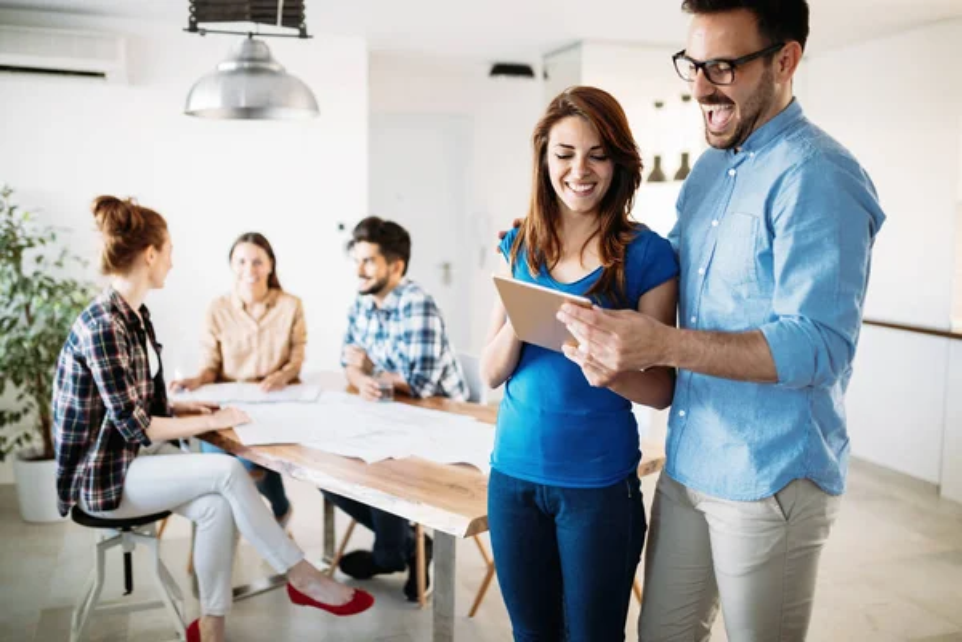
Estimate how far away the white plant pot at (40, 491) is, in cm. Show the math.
Opposite edges: (31, 451), (40, 523)
Actual span: about 33.2 cm
Span in the image = sqrt((40 - 31)^2 + (523 - 451)^2) = 73 px
Focal length: about 880 px
Distance from the camera = focal length * actual span / span in the image = 880 * 33.2 / 73 = 400.2 cm
